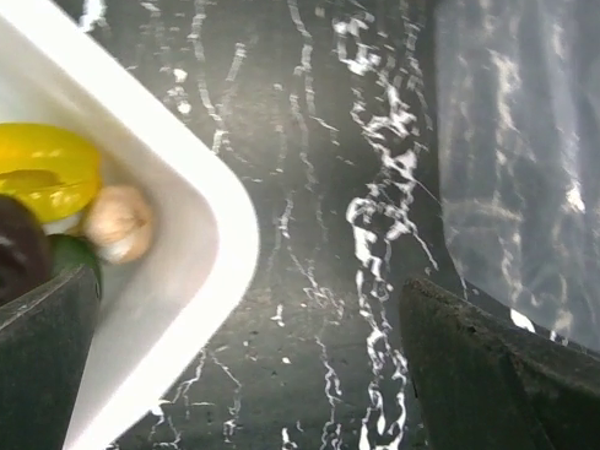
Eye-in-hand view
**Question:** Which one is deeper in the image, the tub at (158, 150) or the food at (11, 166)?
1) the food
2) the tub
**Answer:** 1

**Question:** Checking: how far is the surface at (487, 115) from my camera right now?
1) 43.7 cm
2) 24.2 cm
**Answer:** 1

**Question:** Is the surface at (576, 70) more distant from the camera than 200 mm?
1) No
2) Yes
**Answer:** 2

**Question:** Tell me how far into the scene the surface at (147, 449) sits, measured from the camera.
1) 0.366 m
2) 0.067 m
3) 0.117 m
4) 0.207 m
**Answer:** 1

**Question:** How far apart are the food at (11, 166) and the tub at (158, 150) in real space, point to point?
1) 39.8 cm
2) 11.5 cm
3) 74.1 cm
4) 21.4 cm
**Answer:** 2

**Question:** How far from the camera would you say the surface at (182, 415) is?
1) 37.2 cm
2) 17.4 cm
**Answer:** 1

